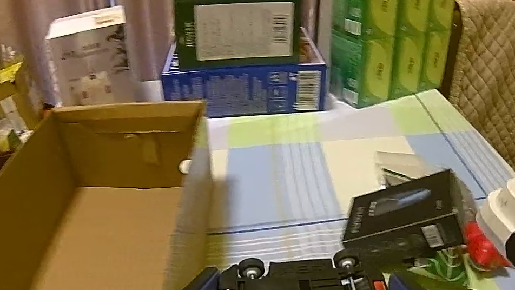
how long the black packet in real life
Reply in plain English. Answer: Roughly 12.9 centimetres.
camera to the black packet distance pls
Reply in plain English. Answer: 39.4 centimetres or so.
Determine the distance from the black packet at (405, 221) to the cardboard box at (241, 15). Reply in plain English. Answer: My estimate is 40.0 centimetres.
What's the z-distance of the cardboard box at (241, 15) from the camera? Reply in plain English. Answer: Around 57.9 centimetres.
